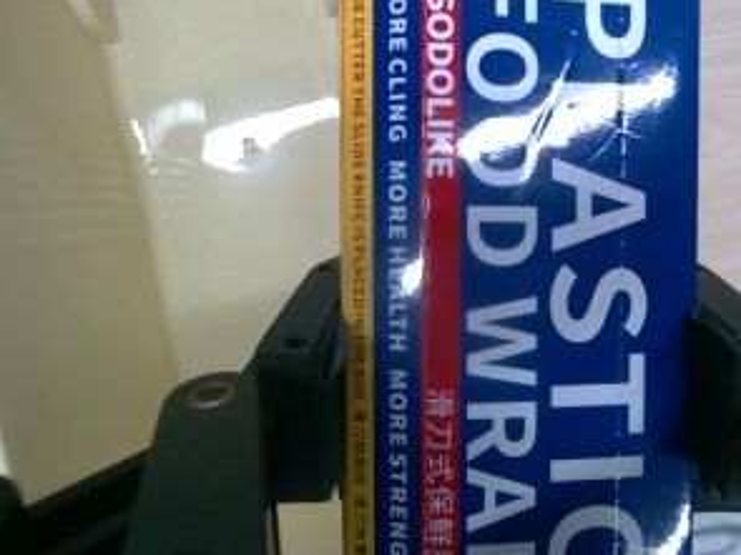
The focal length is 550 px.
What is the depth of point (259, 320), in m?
0.35
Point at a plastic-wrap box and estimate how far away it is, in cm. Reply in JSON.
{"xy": [521, 61], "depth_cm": 8.1}
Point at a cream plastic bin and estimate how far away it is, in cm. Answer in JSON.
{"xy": [129, 76], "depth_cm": 32.2}
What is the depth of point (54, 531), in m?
0.06
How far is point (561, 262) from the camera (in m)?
0.08
